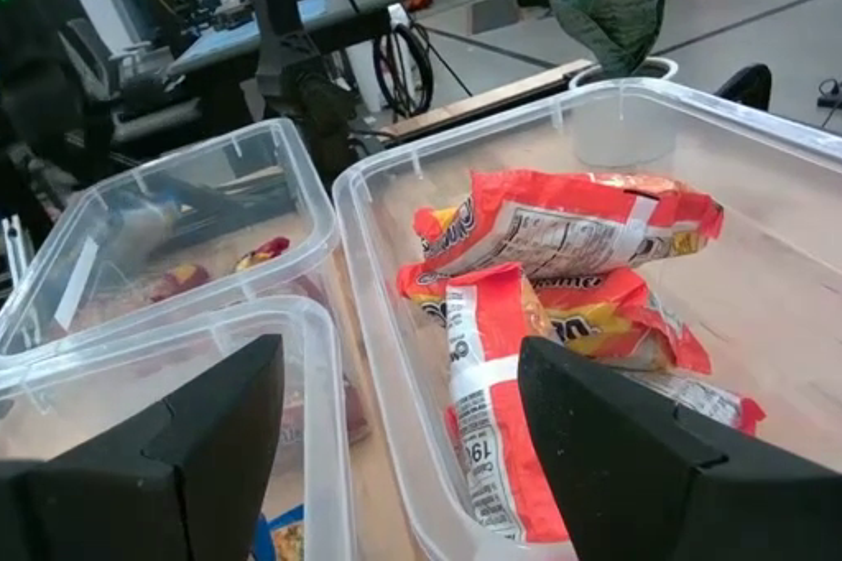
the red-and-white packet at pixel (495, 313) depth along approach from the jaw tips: 6.6 centimetres.
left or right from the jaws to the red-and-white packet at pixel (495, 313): Right.
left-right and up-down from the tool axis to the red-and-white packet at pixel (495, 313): Right: 3.7 centimetres; down: 2.3 centimetres.
